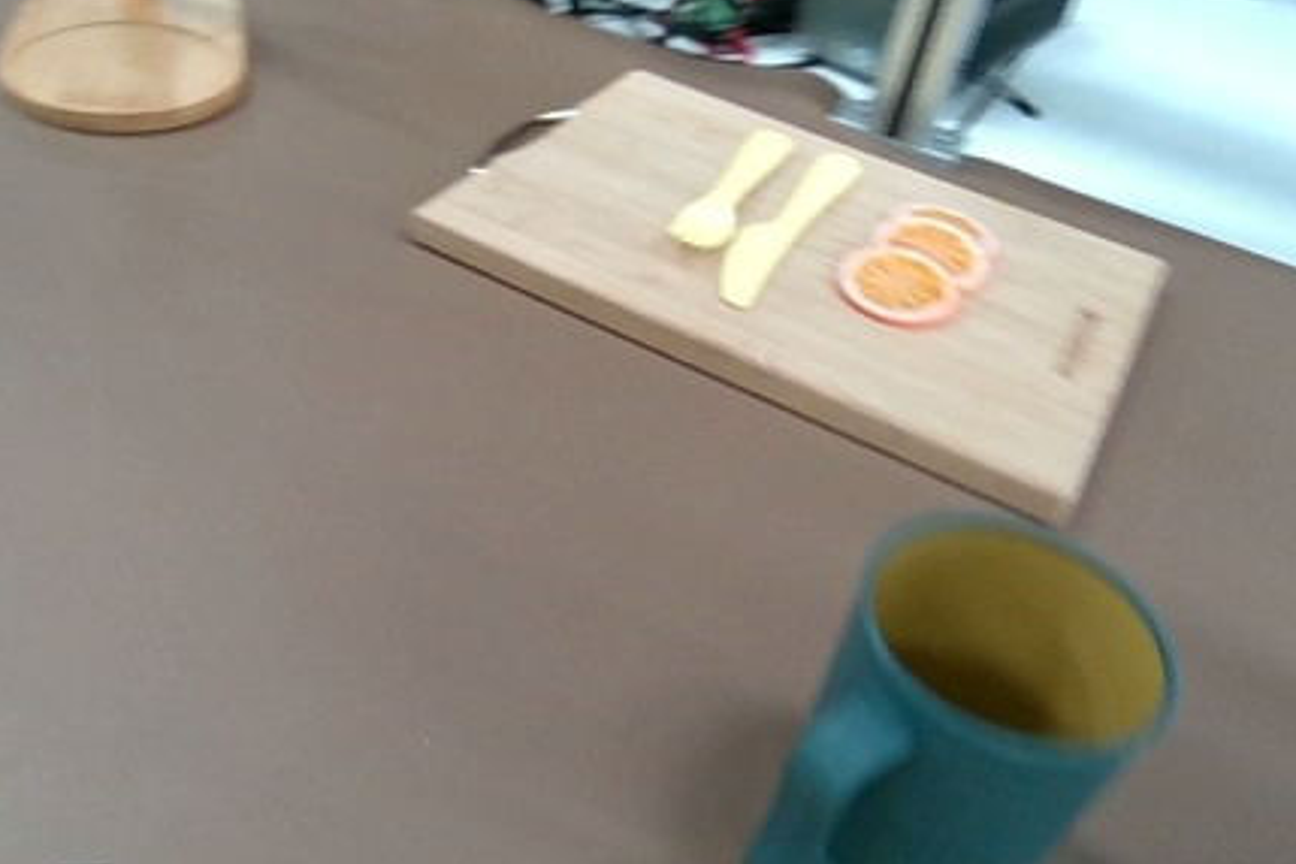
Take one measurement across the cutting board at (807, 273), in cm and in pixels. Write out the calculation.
Actual size ≈ 32.7 cm
Edge pixels: (510, 154), (1118, 397)
Apparent size = √((1118 - 510)² + (397 - 154)²) = 655 px
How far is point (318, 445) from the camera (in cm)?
46.8
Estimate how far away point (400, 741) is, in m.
0.371
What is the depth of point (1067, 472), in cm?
48.6
